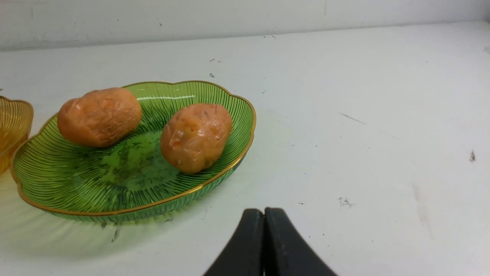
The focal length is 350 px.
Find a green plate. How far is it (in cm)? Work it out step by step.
Position in the image: (57, 179)
Opposite edges: (23, 199), (253, 107)
Size in the image = √((253 - 23)² + (199 - 107)²) = 248 px
Physical size ≈ 23.0 cm
Distance from the camera = focal length · physical size / size in the image = 350 · 23.0 / 248 = 32.5 cm
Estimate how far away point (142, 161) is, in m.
0.381
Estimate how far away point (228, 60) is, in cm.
61.0
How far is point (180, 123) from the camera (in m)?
0.320
